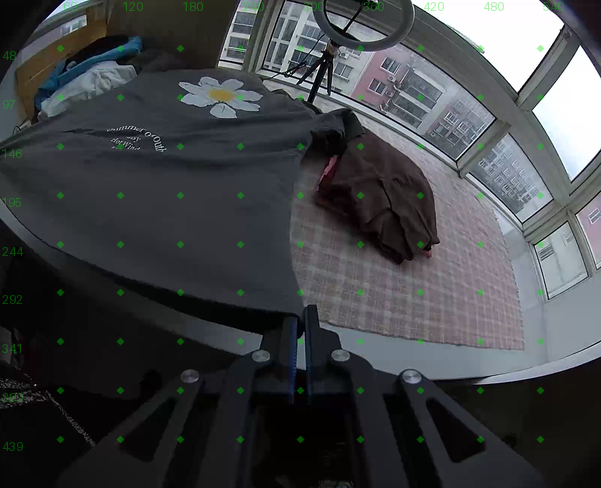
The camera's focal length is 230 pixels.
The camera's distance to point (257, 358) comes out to 0.077 m.
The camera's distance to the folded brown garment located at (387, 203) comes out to 0.397 m.
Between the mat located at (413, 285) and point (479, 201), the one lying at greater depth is point (479, 201).
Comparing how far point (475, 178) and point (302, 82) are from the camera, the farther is point (475, 178).
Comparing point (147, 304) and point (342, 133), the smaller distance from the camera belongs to point (147, 304).
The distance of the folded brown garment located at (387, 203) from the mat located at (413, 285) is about 0.161 m.
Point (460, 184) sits 0.703 m from the camera.
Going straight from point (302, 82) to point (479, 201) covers 0.795 m.
